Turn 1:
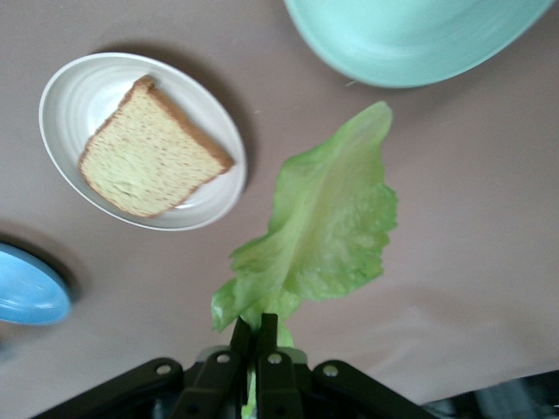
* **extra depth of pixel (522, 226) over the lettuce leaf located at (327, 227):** 26.1 centimetres.
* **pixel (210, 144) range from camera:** 33.5 centimetres.
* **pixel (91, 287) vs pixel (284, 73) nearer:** Pixel (284, 73).
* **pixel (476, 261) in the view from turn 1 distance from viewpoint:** 44.2 centimetres.
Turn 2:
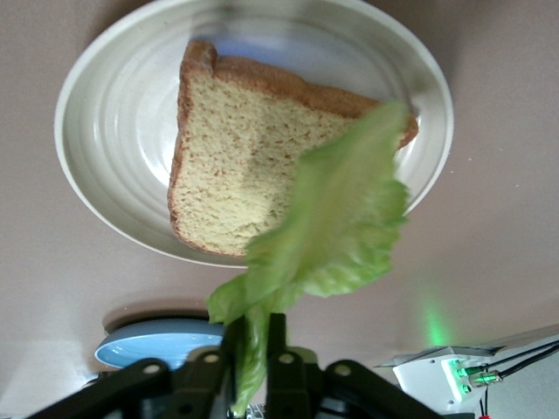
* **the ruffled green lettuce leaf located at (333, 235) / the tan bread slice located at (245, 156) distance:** 6.6 centimetres.
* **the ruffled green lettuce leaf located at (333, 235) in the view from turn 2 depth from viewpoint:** 13.7 centimetres.
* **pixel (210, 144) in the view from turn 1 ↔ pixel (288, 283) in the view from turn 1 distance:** 22.7 centimetres.
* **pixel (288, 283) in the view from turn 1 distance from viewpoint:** 14.2 centimetres.
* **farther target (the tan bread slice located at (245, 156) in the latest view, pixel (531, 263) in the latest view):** Pixel (531, 263) in the latest view.
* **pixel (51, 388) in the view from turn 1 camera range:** 82.7 centimetres.
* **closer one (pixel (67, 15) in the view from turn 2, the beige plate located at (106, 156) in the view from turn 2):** Pixel (67, 15) in the view from turn 2.
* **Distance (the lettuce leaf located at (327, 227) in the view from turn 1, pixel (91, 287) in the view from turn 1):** 53.0 centimetres.
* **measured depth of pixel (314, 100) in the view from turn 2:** 15.2 centimetres.
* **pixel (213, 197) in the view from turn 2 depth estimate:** 19.8 centimetres.
